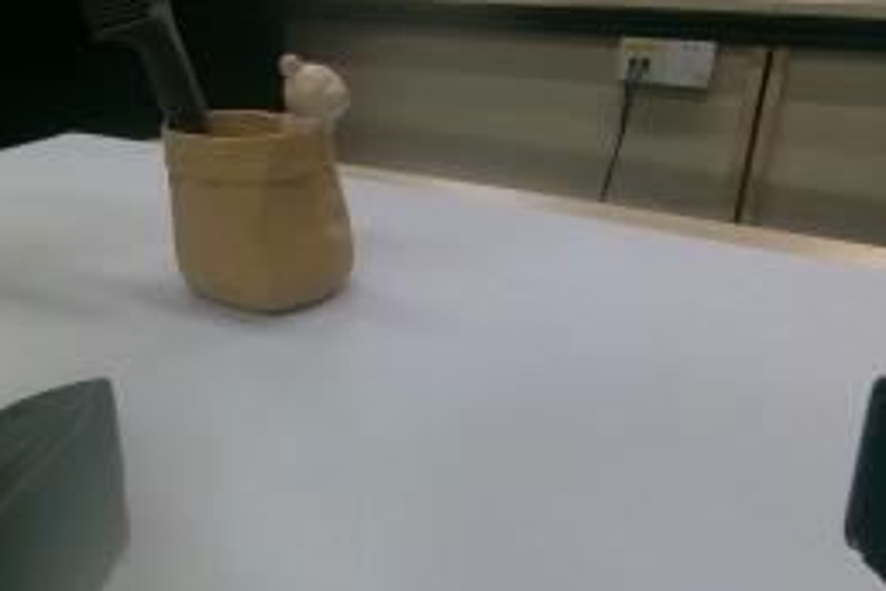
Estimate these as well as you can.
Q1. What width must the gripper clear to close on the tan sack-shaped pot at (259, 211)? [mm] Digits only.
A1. 78

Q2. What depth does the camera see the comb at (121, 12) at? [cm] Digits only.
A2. 28.1

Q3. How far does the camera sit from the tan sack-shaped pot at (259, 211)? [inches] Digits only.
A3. 12.5

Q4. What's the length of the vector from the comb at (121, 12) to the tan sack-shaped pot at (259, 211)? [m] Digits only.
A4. 0.090

